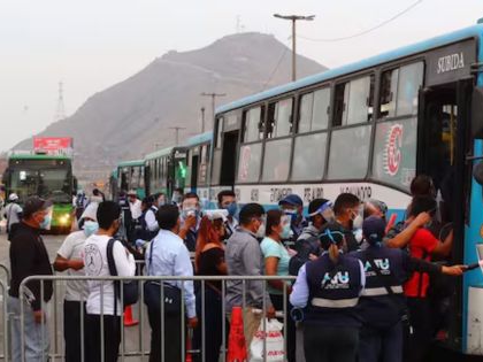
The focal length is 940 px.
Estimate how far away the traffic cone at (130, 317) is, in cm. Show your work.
Opposite edges: (130, 305), (130, 326)
Real span ≈ 25.2 cm
Span in pixels = 326 − 305 = 21 px
Distance from the camera = focal length × real span / span in pixels = 940 × 25.2 / 21 = 1128.0 cm
